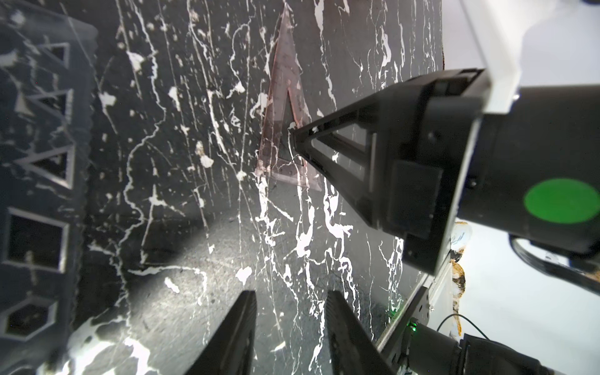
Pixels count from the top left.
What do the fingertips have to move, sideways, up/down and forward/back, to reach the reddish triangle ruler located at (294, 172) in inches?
Right: 0.1 inches; up: 0.8 inches; forward: 3.5 inches
